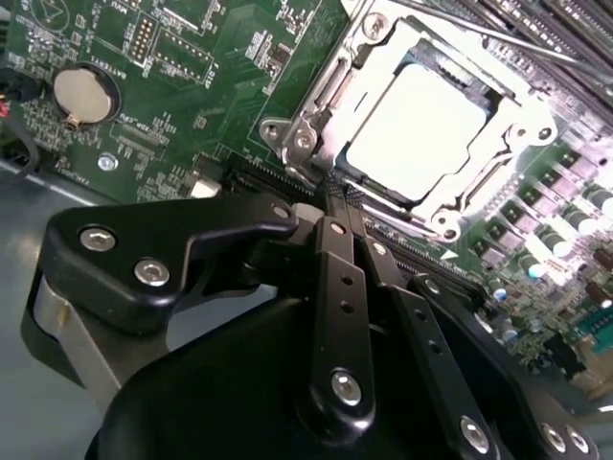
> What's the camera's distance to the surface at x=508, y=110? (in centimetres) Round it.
14 cm
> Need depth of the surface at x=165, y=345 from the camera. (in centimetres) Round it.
7 cm
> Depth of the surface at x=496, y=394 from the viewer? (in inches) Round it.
3 in
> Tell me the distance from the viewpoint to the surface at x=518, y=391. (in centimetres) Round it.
8 cm
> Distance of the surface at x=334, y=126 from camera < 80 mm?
No
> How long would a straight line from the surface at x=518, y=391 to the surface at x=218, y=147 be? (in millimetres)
128 mm
